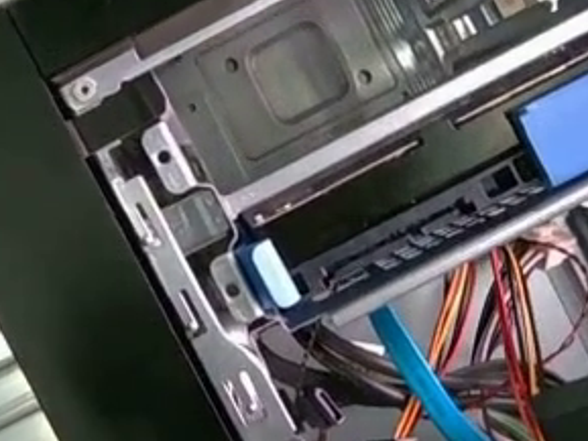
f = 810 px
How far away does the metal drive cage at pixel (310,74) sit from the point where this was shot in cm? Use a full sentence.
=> Relative to the camera, the metal drive cage at pixel (310,74) sits at a depth of 35.0 centimetres.
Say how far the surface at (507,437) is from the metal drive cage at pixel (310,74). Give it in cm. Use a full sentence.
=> The 3D distance between the surface at (507,437) and the metal drive cage at pixel (310,74) comes to 17.0 centimetres.
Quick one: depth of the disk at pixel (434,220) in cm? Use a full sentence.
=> Along the camera's viewing axis, the disk at pixel (434,220) is 20.4 centimetres out.
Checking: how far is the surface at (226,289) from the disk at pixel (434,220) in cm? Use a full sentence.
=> A string stretched from the surface at (226,289) to the disk at pixel (434,220) would measure 5.4 centimetres.
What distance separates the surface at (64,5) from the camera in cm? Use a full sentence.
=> The surface at (64,5) lies at roughly 17.1 centimetres from the camera.
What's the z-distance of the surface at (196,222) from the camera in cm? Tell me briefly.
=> The surface at (196,222) sits 20.0 centimetres from the camera.
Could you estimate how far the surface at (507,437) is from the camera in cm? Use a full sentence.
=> The distance from the camera to the surface at (507,437) is 34.7 centimetres.
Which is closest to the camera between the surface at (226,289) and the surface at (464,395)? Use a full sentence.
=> In this photo, of the surface at (226,289) and the surface at (464,395), the one closer to the camera is the surface at (226,289).
